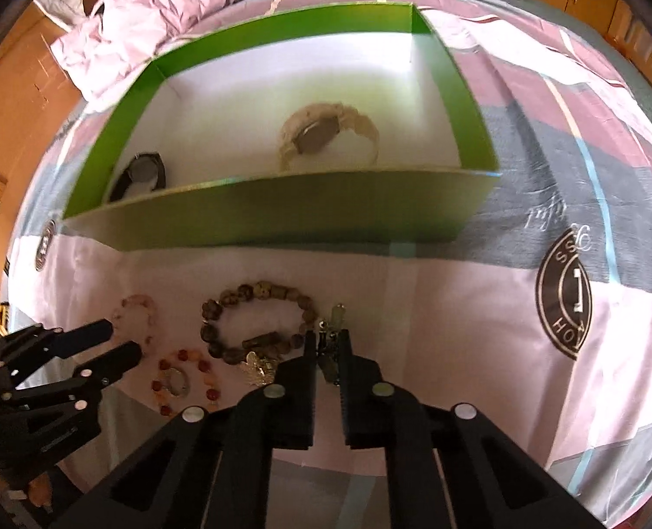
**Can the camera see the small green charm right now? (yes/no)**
yes

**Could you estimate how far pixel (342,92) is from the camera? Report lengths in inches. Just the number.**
7.9

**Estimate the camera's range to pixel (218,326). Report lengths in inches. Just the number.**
6.2

